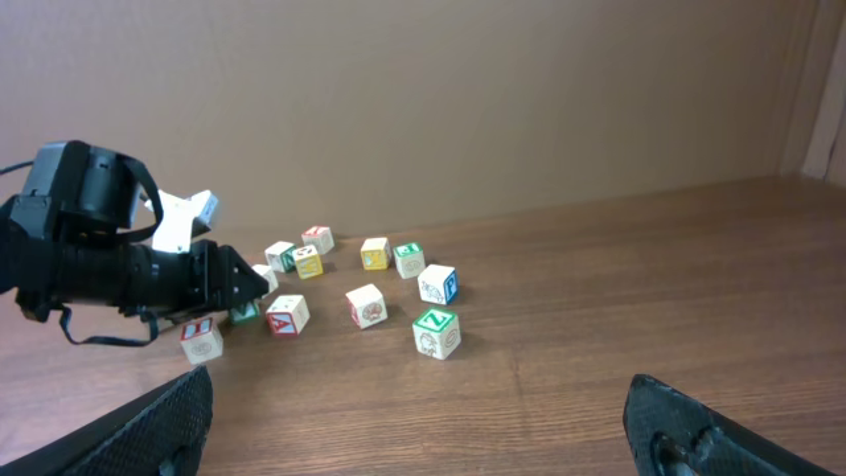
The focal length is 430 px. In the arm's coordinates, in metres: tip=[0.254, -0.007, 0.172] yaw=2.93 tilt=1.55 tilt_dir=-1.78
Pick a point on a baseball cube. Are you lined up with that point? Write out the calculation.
Baseball cube: pixel (436, 328)
Where the gripper would land if it went straight down: below the image
Error right in the image: about -0.009 m
Error up in the image: about 0.227 m
Image right, in the arm's axes = (cos(yaw), sin(yaw)) = (cos(2.93), sin(2.93)) = (-0.978, 0.210)
Image up, in the arm's axes = (-sin(yaw), cos(yaw)) = (-0.210, -0.978)
Move = error right * image right + error up * image up = -0.009 * (-0.978, 0.210) + 0.227 * (-0.210, -0.978) = (-0.039, -0.224) m
Goal = tip + move = (0.254, -0.007) + (-0.039, -0.224) = (0.215, -0.231) m
Length of the move = sqrt((-0.039)^2 + (-0.224)^2) = 0.227 m
Lined up (within 0.02 m)? 0.227 >= 0.02, so no
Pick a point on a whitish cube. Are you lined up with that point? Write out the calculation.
Whitish cube: pixel (201, 341)
Where the gripper would land if it went straight down: below the image
Error right in the image: about -0.239 m
Error up in the image: about 0.256 m
Image right, in the arm's axes = (cos(yaw), sin(yaw)) = (cos(2.93), sin(2.93)) = (-0.978, 0.210)
Image up, in the arm's axes = (-sin(yaw), cos(yaw)) = (-0.210, -0.978)
Move = error right * image right + error up * image up = -0.239 * (-0.978, 0.210) + 0.256 * (-0.210, -0.978) = (0.180, -0.301) m
Goal = tip + move = (0.254, -0.007) + (0.180, -0.301) = (0.434, -0.308) m
Length of the move = sqrt(0.180^2 + (-0.301)^2) = 0.351 m
Lined up (within 0.02 m)? 0.351 >= 0.02, so no
